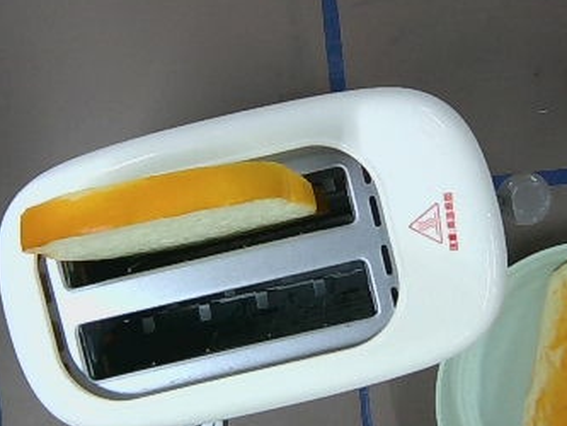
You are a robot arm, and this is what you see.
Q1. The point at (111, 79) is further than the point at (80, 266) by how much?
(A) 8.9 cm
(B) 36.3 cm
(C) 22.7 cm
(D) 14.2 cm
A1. D

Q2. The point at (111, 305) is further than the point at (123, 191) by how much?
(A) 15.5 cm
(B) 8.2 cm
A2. B

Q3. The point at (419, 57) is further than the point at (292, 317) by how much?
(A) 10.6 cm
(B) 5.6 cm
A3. A

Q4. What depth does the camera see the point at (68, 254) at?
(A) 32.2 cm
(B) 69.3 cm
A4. A

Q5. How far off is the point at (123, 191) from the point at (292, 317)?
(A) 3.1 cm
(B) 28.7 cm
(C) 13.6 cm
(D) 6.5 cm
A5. C

